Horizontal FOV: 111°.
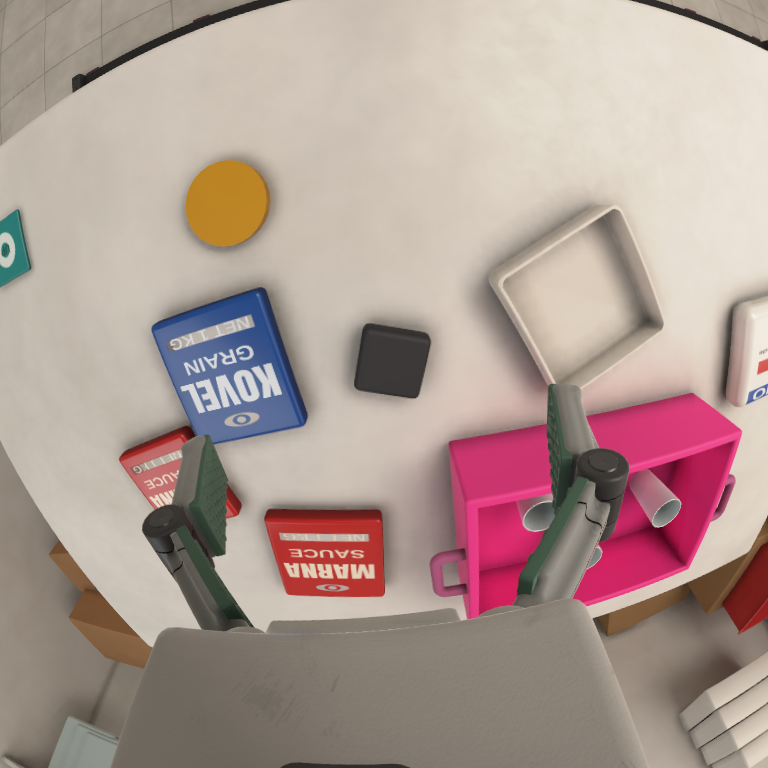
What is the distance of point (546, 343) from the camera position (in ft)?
1.539

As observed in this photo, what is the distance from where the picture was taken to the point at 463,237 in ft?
1.384

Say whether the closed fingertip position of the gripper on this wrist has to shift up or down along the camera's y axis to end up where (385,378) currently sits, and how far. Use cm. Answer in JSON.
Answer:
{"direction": "up", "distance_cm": 2.7}

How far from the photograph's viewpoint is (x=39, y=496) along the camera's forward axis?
0.591 metres

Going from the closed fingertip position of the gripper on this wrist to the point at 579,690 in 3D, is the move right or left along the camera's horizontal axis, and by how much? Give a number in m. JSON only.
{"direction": "right", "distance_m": 0.028}

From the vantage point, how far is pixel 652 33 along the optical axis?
290mm

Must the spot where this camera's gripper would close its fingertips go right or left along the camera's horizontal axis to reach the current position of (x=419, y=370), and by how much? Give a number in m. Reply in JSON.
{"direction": "right", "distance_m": 0.043}

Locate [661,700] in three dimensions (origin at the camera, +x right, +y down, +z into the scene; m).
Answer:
(1.226, 1.399, 1.036)

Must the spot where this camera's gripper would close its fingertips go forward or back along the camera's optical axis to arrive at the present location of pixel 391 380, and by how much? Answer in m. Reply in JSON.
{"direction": "forward", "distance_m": 0.303}

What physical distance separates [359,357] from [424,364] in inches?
2.96

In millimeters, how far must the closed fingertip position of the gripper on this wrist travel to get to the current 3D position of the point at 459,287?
331

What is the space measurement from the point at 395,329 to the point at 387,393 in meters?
0.076

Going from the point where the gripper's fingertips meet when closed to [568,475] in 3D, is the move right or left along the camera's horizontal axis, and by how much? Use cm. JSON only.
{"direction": "right", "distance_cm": 5.7}

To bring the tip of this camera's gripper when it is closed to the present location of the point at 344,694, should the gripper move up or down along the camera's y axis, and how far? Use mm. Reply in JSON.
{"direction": "down", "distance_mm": 23}

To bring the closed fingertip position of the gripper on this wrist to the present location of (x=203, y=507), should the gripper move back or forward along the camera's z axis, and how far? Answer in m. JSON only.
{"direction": "back", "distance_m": 0.042}

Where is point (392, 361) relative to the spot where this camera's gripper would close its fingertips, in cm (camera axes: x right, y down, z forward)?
(1.2, -4.7, 29.3)

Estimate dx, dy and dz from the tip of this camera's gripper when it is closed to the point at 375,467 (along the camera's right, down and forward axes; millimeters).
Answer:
(-10, 96, 390)

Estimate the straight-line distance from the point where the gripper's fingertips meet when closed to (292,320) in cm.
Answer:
33.5

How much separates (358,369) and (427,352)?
0.082 m

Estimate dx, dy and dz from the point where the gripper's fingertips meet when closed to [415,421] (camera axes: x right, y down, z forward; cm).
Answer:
(4.4, 2.8, 36.0)
